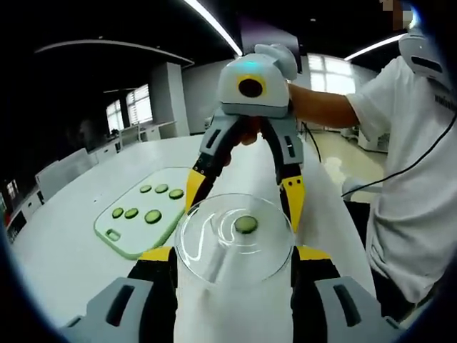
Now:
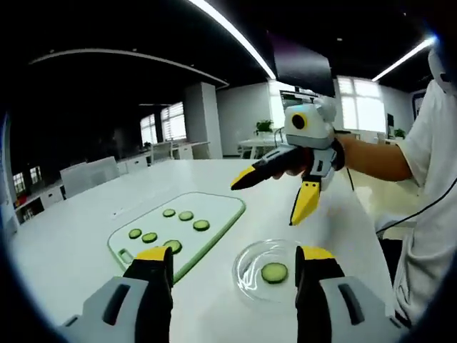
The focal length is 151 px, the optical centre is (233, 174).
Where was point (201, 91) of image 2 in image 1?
[167, 72]
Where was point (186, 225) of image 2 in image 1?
[163, 196]
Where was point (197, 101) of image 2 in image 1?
[163, 81]
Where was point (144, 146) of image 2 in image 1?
[112, 134]
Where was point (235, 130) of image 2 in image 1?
[202, 107]
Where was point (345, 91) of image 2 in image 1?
[314, 67]
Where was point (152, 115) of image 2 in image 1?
[117, 101]
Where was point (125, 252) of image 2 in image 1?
[112, 232]
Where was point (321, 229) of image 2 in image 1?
hidden
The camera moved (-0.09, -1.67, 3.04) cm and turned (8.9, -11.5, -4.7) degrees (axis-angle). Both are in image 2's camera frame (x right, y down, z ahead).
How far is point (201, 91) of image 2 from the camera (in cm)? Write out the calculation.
In image 1: (167, 72)
Lens distortion: too large to triangulate
Estimated depth ~ 386.9 cm
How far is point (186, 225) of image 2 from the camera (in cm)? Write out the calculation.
In image 1: (163, 196)
Lens distortion: too large to triangulate
Estimated depth ~ 26.6 cm
